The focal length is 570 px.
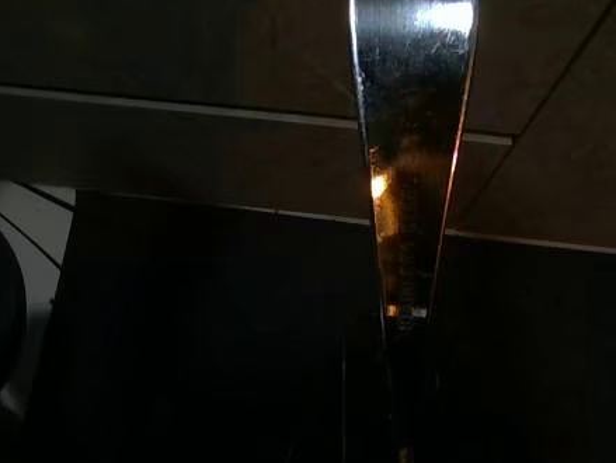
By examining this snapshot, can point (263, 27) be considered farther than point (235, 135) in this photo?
No

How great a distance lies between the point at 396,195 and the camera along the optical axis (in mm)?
78

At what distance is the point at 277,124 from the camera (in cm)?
39.1

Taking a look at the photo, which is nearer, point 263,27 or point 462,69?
point 462,69

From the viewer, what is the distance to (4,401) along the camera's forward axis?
726mm

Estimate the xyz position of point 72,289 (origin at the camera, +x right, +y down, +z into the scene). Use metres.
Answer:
(-0.299, 0.074, 0.731)

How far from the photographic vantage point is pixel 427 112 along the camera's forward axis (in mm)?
72

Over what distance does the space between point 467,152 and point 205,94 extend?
0.183 m

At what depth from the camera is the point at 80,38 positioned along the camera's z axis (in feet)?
1.040

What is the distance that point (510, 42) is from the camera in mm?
264

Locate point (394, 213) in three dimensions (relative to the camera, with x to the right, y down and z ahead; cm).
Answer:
(1.2, -0.3, 7.9)

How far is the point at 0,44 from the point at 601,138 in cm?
36.5

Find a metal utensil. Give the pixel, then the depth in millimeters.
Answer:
(413, 131), 73 millimeters

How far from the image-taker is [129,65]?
0.338 m

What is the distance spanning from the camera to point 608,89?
289mm

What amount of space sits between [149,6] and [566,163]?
288 millimetres

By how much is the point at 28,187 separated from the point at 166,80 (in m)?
0.476

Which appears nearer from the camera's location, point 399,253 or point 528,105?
point 399,253
